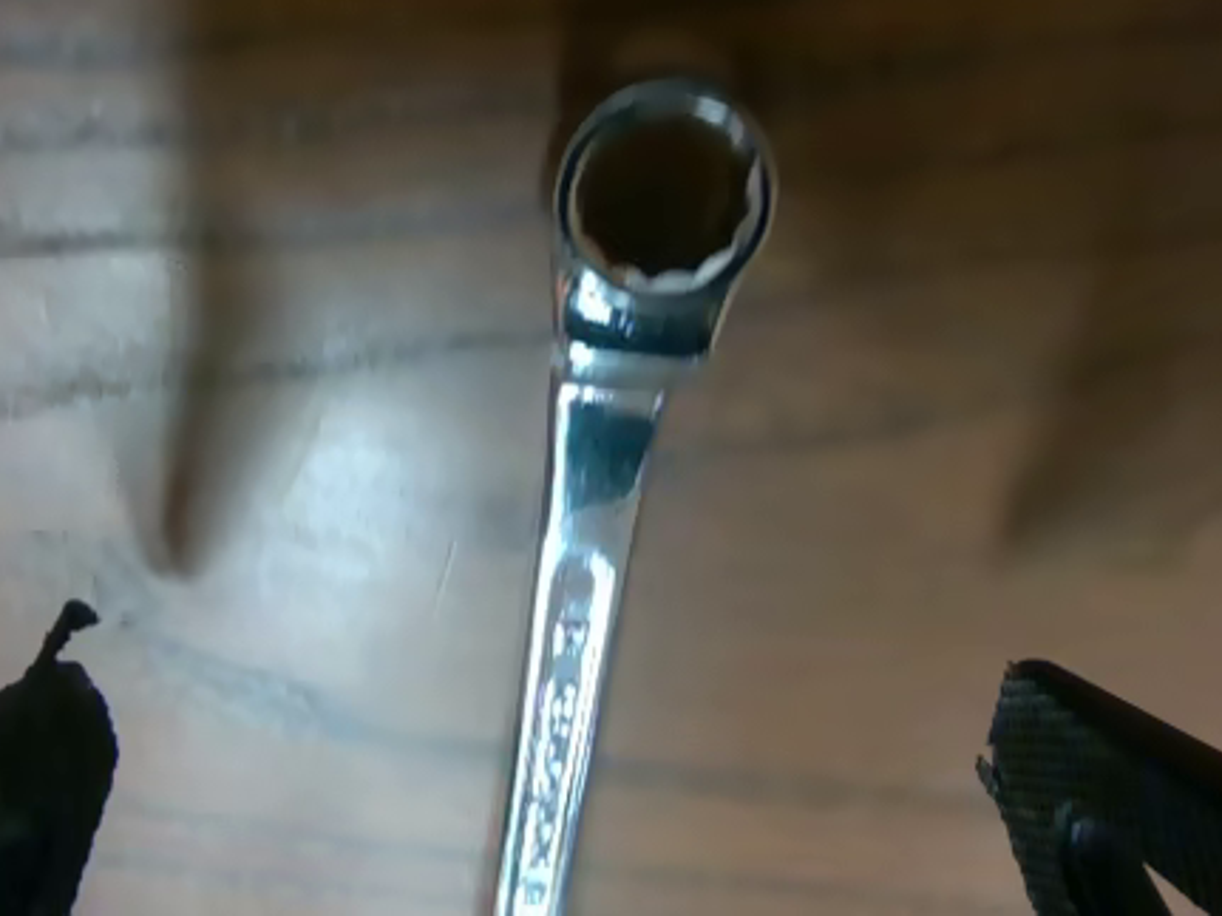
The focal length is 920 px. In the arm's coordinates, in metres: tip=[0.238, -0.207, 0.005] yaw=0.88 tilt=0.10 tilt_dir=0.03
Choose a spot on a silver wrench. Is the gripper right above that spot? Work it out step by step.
Silver wrench: pixel (647, 279)
Spot straight below the gripper: (533, 650)
Gap right in the picture ≈ 0.010 m
Gap up in the picture ≈ 0.048 m
Picture right, in the arm's axes = (cos(yaw), sin(yaw)) = (cos(0.88), sin(0.88)) = (0.637, 0.771)
Picture up, in the arm's axes = (-sin(yaw), cos(yaw)) = (-0.771, 0.637)
Move = gap right × picture right + gap up × picture up = 0.010 × (0.637, 0.771) + 0.048 × (-0.771, 0.637) = (-0.031, 0.038) m
Target = tip + move = (0.238, -0.207) + (-0.031, 0.038) = (0.207, -0.169) m
Length of the move = √((-0.031)² + 0.038²) = 0.049 m
Lined up (within 0.02 m)? 0.049 ≥ 0.02, so no
